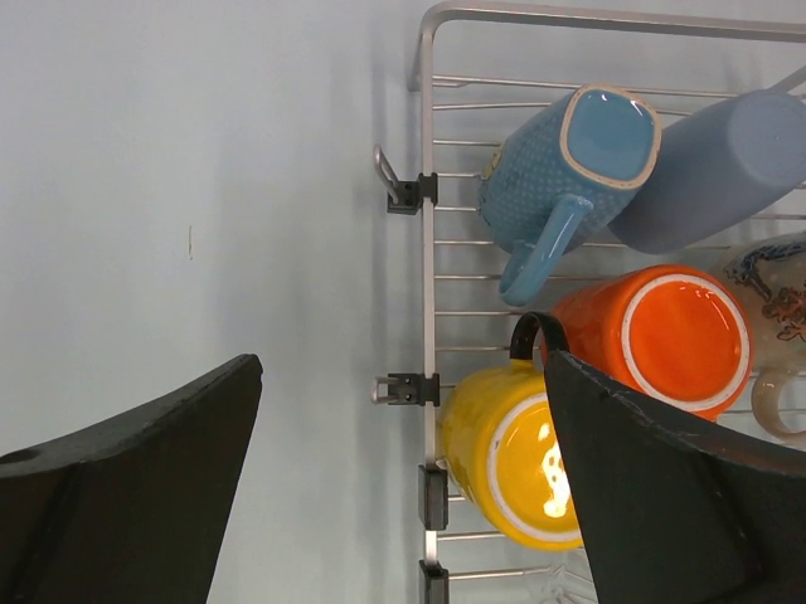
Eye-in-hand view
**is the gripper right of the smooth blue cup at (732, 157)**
No

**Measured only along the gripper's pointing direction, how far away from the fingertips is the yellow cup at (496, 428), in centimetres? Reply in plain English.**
The forward distance from the fingertips along the gripper's axis to the yellow cup at (496, 428) is 2.0 centimetres.

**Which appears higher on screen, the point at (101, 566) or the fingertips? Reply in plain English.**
In the picture, the fingertips appear higher than the point at (101, 566).

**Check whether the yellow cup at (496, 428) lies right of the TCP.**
Yes

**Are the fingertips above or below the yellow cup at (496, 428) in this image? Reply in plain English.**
In the image, the fingertips are above the yellow cup at (496, 428).

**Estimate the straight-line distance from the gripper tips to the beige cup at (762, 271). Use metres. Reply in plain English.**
The separation between the fingertips and the beige cup at (762, 271) measures 0.265 metres.

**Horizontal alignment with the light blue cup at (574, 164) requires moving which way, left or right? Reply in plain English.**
To line up with the light blue cup at (574, 164), the gripper must shift right.

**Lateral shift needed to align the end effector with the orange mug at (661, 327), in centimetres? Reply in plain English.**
Taken left-right from the claw, the orange mug at (661, 327) is located 13.2 centimetres to the right.

